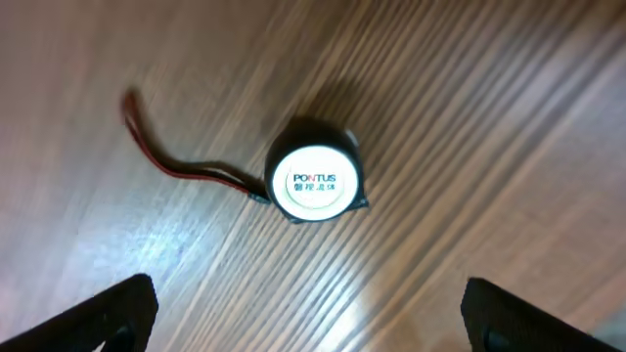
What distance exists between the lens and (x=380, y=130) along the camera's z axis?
0.20 m

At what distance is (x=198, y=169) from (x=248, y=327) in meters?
0.14

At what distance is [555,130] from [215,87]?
0.21 meters

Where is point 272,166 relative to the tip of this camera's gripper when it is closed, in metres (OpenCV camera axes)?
(-0.020, -0.039, 0.073)

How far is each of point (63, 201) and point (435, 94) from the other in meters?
0.25

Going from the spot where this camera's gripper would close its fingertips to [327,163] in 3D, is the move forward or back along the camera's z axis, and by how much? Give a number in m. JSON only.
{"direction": "forward", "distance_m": 0.069}

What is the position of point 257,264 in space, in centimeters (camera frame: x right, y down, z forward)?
(-3.8, 6.5, 23.1)

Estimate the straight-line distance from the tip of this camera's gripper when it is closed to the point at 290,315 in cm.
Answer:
17.1

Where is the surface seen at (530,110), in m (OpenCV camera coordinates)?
(0.133, -0.039, 0.189)

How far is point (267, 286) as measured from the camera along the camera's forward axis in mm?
238

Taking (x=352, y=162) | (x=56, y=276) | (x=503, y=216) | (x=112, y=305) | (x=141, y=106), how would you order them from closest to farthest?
(x=112, y=305) → (x=352, y=162) → (x=141, y=106) → (x=503, y=216) → (x=56, y=276)

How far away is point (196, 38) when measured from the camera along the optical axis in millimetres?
177

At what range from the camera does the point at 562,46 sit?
17.7 centimetres

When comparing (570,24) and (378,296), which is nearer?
(570,24)

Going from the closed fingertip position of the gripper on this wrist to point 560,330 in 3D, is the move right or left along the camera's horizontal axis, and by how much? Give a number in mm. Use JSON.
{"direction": "right", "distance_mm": 50}

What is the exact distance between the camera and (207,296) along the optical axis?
242mm

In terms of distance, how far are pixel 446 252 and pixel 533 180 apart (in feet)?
0.24

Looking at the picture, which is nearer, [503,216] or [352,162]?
[352,162]

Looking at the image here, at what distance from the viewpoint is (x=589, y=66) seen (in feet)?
0.59

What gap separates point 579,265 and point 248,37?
277 millimetres

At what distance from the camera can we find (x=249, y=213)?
0.22 m

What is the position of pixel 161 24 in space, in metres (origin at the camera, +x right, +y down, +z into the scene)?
(-0.083, -0.084, 0.175)

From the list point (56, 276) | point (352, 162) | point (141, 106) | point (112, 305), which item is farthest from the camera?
point (56, 276)

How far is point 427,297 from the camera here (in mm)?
241

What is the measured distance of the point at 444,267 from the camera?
0.23 meters

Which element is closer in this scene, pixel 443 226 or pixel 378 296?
pixel 443 226

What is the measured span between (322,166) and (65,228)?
0.636ft
